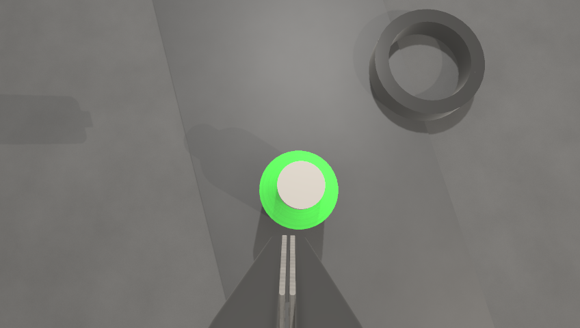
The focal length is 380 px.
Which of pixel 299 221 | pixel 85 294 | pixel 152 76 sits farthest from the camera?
pixel 152 76

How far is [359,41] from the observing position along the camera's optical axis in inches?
14.66

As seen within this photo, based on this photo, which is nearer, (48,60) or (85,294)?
(85,294)

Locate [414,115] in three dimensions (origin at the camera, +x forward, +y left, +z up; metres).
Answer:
(0.350, -0.115, 0.045)

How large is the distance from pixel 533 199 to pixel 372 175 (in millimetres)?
153

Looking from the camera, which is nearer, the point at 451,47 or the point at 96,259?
the point at 96,259

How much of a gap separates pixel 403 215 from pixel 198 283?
195 mm

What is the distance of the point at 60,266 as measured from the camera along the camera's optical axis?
337 millimetres

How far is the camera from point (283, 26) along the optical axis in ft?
1.224

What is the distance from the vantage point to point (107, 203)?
0.346 m

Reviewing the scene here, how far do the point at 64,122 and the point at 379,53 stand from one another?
0.301 m

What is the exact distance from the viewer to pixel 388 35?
0.348 metres

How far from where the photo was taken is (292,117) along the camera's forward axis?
359 mm

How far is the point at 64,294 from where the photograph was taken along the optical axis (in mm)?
333

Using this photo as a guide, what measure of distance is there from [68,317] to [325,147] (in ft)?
0.897

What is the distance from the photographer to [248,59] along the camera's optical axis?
36.7 cm

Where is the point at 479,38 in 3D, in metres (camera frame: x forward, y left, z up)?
(0.377, -0.189, 0.125)
